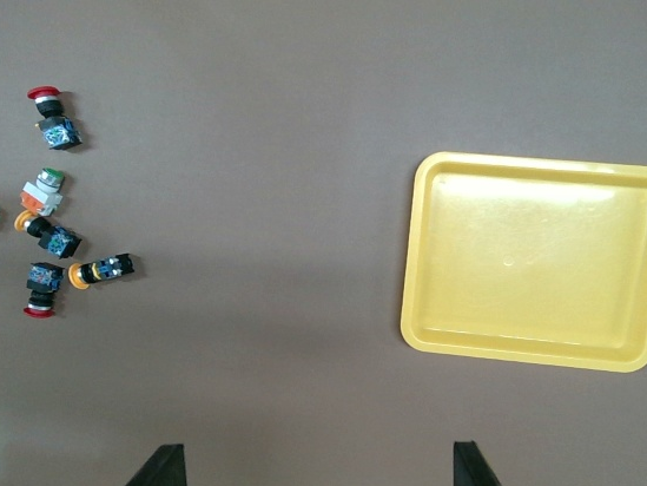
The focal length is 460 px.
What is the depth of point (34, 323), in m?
0.711
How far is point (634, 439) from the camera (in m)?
0.641
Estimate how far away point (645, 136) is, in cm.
57.2
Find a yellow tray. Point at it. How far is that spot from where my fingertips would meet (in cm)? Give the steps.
Where the fingertips would meet: at (320, 451), depth ≈ 16.4 cm
Yellow tray: at (540, 258), depth ≈ 61.3 cm
Forward = object depth - fingertip depth = 61.3 - 16.4 = 44.9 cm
Right of the fingertips ≈ 26.6 cm
Down from the fingertips ≈ -9.5 cm
Distance = √(forward² + right² + down²) = √(44.9² + 26.6² + (-9.5)²) = 53.0 cm
